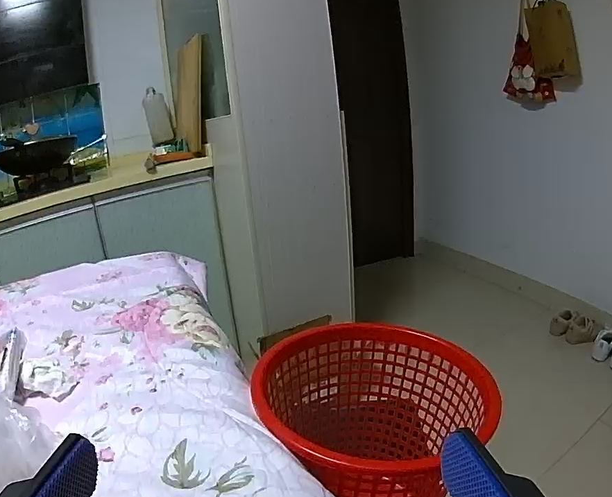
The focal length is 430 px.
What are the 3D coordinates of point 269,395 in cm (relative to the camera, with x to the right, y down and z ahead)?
(-2.9, 11.8, 32.9)

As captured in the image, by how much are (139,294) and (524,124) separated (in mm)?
1875

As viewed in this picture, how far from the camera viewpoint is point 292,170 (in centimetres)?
115.5

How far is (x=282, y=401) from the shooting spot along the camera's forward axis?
14.38 inches

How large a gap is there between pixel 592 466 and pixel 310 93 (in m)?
1.31

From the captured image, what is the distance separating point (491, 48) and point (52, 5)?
1.92 meters

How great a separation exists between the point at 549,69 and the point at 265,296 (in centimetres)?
146.9

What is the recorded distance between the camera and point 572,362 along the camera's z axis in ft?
4.52

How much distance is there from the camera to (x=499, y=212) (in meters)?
2.02

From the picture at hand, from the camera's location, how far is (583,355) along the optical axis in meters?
1.41

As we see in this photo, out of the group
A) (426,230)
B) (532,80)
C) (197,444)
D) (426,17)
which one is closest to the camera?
(197,444)

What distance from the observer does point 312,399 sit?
1.334 feet

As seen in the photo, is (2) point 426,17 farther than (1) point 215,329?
Yes

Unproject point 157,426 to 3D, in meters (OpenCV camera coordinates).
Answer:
(-0.102, 0.121, 0.262)

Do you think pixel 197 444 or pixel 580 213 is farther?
pixel 580 213

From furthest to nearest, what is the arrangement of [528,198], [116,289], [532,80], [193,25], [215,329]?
[528,198] → [532,80] → [193,25] → [116,289] → [215,329]

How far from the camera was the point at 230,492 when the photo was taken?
20.7 cm

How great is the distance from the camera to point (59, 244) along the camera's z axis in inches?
44.28

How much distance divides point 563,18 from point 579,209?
836 mm

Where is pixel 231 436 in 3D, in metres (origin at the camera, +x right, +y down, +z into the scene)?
(-0.047, 0.120, 0.252)

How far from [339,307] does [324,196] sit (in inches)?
14.27

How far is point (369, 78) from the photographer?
2.21m
